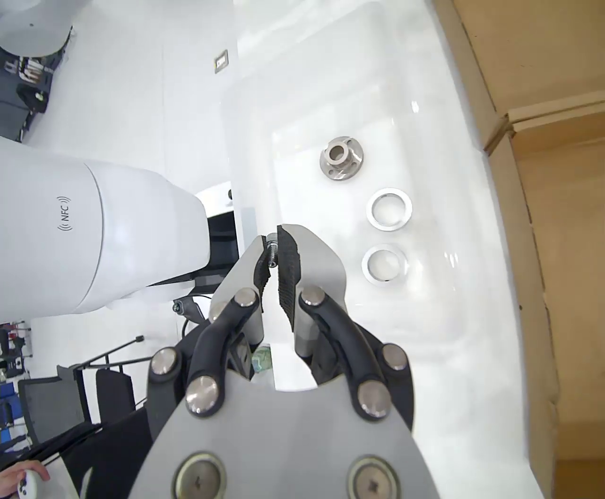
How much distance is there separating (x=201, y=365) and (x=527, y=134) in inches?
10.40

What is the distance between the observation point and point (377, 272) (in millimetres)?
271

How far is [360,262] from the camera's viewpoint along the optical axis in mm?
282

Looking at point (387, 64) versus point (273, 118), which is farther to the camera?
point (273, 118)

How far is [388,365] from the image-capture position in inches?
2.66

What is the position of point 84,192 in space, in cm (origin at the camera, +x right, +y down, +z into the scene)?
(-24.4, -5.6, 25.5)

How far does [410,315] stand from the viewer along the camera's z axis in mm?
254

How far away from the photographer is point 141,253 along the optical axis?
0.997 feet

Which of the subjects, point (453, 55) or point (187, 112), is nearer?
point (453, 55)

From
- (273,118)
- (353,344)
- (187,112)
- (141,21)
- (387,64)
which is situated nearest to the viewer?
(353,344)

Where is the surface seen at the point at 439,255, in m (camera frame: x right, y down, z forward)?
(0.159, 0.017, 0.242)

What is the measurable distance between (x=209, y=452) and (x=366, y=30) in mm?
420

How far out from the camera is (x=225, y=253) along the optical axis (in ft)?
2.76

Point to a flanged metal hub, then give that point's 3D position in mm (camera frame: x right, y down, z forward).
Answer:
(341, 158), at (60, -105, 289)

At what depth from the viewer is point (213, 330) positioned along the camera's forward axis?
74 millimetres

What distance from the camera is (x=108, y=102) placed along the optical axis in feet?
6.27

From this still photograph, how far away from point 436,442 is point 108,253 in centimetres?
44.2

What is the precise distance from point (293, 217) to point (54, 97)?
4.24 m
